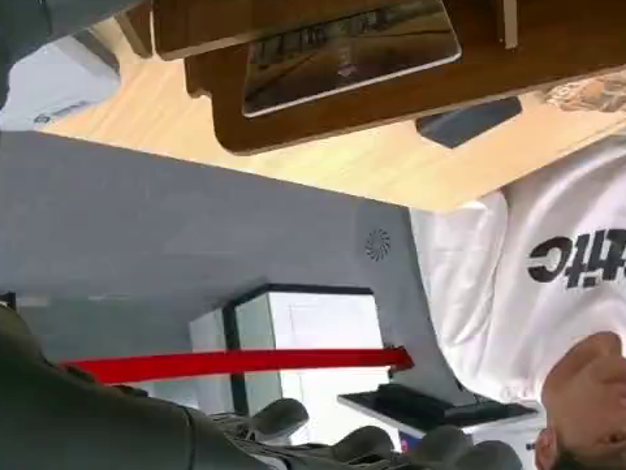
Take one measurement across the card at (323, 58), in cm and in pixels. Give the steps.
Physical span ≈ 5.6 cm
Edge pixels: (243, 81), (450, 23)
Apparent span = √((450 − 243)² + (81 − 23)²) = 215 px
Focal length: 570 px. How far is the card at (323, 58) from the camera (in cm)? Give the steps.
Depth = focal length × physical span ÷ apparent span = 570 × 5.6 ÷ 215 = 14.8 cm
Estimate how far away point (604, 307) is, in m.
0.77
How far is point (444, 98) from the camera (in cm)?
17.3
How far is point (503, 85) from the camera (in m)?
0.17
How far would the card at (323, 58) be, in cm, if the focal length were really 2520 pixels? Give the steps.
Depth = focal length × physical span ÷ apparent span = 2520 × 5.6 ÷ 215 = 65.6 cm
